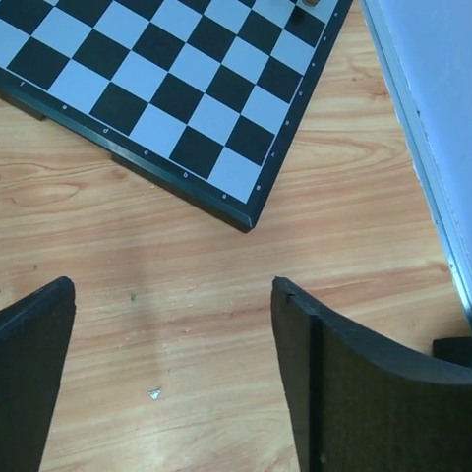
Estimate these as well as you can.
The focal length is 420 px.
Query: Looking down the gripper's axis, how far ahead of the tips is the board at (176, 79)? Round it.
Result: 21 cm
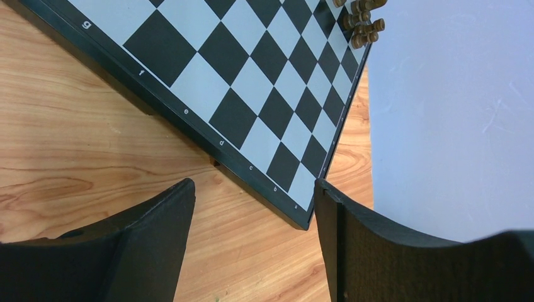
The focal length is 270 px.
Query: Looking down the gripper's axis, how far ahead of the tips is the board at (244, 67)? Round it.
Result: 9 cm
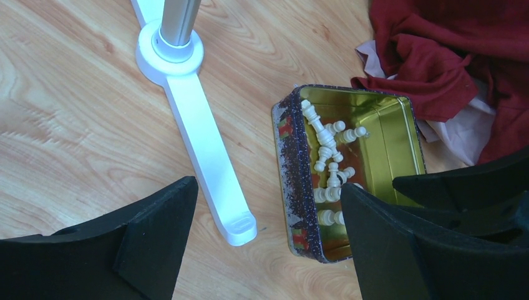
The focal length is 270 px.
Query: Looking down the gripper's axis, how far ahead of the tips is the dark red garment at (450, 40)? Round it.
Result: 25 cm
